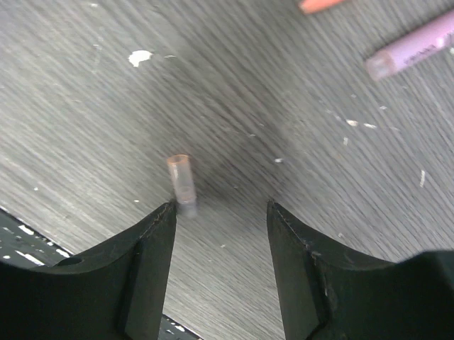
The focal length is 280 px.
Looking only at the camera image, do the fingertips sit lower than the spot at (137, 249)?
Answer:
No.
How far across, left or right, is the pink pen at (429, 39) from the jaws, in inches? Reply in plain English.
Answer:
The lateral shift required before the jaws line up with the pink pen at (429, 39) is 3.2 in right.
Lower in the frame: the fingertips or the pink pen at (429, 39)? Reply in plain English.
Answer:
The fingertips are lower in the frame.
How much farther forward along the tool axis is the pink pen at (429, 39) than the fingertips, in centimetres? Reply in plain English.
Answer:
Looking down the gripper's axis, the fingertips are behind the pink pen at (429, 39) by 2.5 cm.
